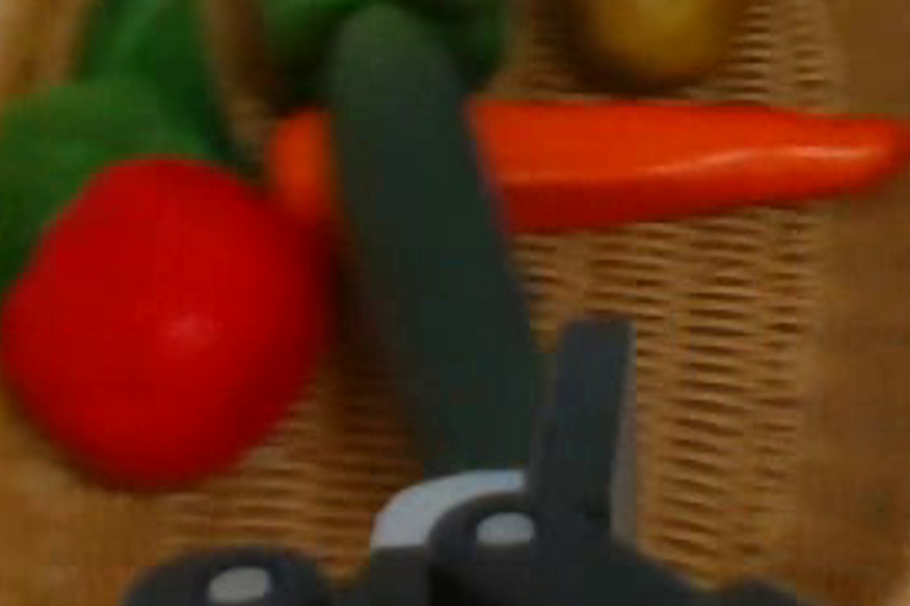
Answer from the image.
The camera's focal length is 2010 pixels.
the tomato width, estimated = 74 millimeters
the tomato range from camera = 483 millimeters
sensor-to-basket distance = 541 millimeters
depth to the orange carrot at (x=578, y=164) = 544 millimeters
